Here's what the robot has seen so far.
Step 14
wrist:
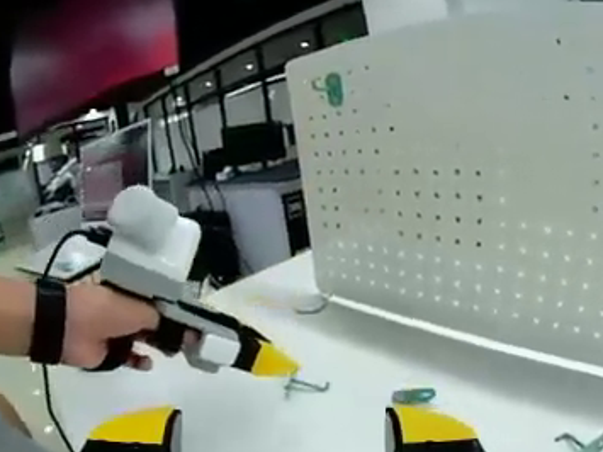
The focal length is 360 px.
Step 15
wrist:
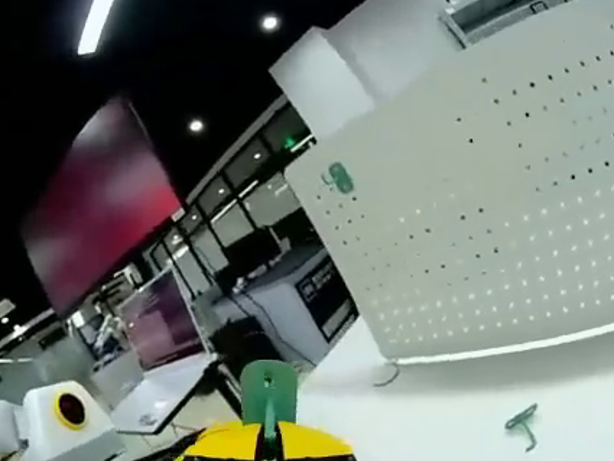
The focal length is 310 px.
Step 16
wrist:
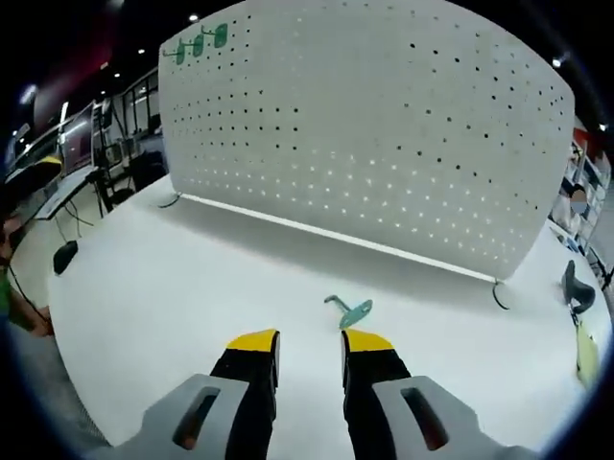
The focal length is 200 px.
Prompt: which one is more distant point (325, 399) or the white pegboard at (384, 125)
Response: The white pegboard at (384, 125)

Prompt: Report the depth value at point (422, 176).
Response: 20.8 centimetres

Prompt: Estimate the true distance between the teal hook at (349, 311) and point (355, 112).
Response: 21.5 centimetres

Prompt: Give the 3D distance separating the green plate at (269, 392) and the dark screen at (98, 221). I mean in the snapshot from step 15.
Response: 66.3 centimetres

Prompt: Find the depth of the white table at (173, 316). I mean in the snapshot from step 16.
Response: 18.2 centimetres

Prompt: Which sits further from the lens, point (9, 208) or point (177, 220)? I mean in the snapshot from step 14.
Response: Point (9, 208)

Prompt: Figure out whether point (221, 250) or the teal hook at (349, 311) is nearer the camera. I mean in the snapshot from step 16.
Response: The teal hook at (349, 311)

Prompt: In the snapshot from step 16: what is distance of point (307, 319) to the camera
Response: 20.1 centimetres

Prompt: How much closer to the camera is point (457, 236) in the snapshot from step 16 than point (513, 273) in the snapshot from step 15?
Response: 8.7 centimetres

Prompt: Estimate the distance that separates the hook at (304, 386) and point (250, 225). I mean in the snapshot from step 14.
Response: 228.4 centimetres

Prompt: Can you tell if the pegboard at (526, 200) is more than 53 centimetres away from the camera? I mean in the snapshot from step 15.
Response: No

